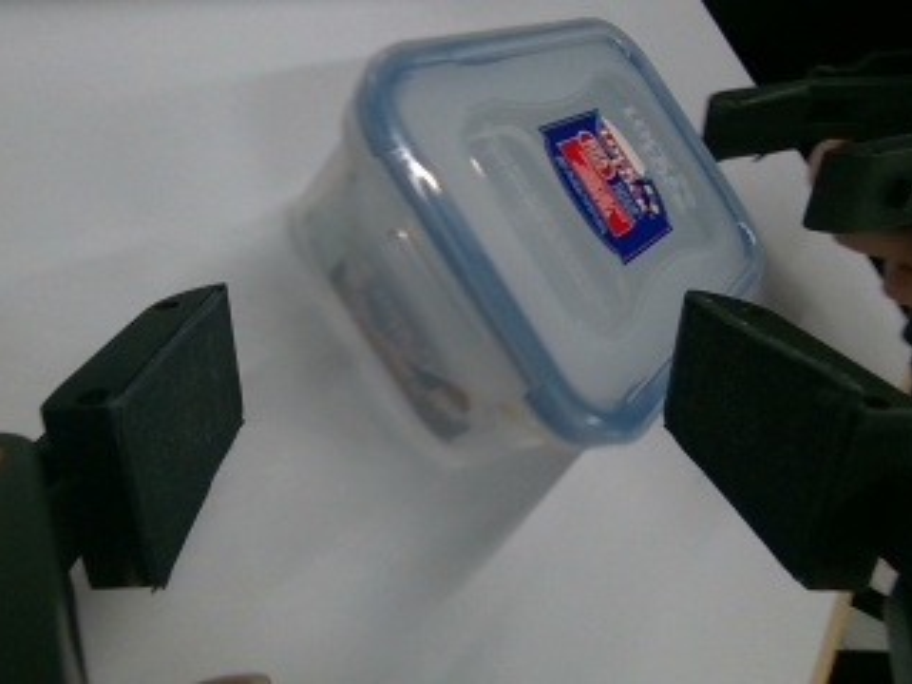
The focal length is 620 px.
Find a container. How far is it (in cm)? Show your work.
Pixel: (517, 218)
Endpoints: (400, 46), (655, 414)
Apparent span = √((655 - 400)² + (414 - 46)²) = 448 px
Actual span ≈ 9.4 cm
Distance = focal length · actual span / apparent span = 620 · 9.4 / 448 = 13.0 cm
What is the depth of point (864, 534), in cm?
7.6
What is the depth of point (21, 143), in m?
0.127
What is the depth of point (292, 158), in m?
0.166
